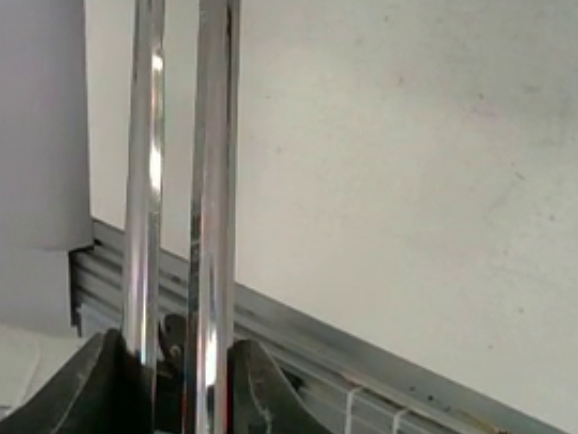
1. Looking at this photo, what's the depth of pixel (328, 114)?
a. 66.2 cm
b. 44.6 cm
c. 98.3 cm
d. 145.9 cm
a.
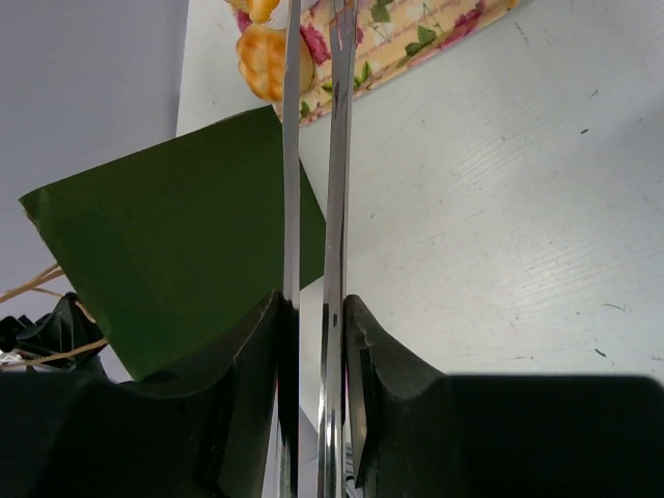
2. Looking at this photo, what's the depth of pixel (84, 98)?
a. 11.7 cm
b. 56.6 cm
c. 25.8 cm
b.
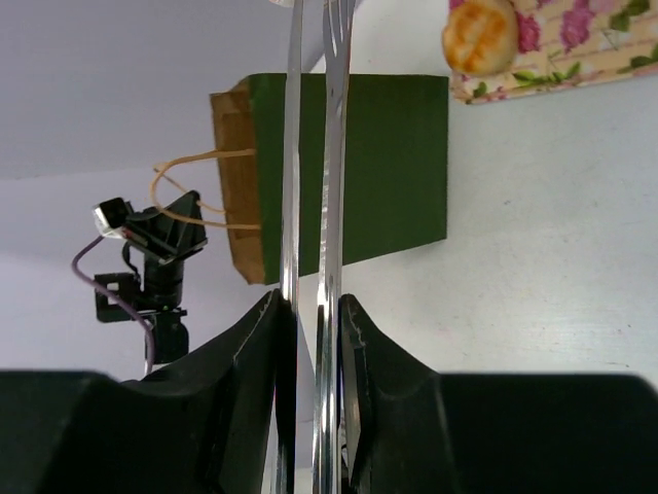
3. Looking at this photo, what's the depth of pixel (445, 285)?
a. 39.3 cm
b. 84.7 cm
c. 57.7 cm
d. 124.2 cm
c.
